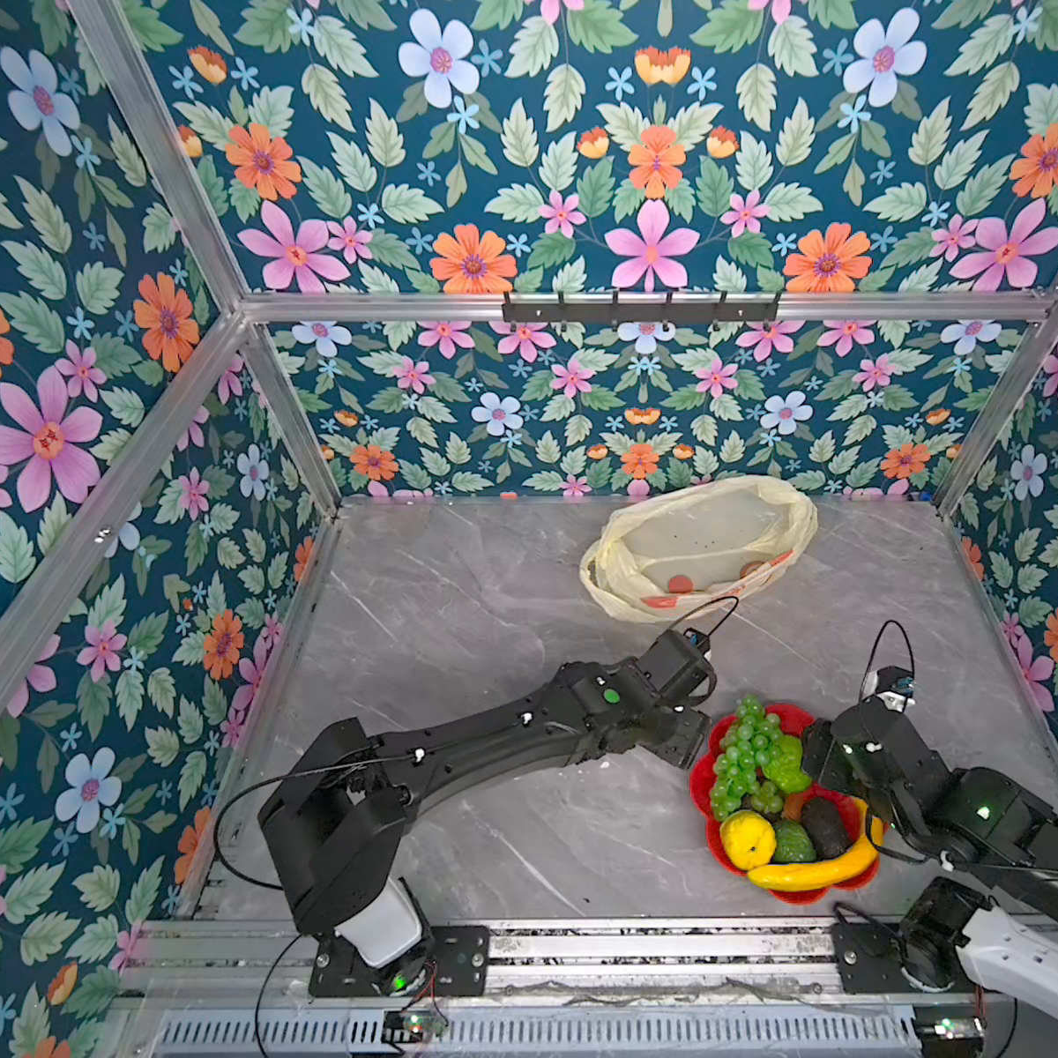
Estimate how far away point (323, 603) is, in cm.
109.8
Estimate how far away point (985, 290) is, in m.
0.951
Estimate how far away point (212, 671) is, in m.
0.932
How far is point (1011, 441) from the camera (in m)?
1.083
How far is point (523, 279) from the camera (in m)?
0.934
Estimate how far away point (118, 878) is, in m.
0.752
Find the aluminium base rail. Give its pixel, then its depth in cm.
(665, 963), 76.6 cm
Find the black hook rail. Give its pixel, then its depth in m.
(614, 311), 0.942 m
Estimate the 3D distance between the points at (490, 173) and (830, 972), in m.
1.059
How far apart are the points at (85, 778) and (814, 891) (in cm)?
83.3
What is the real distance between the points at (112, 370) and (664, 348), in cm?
72.7
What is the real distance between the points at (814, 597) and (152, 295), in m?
1.040
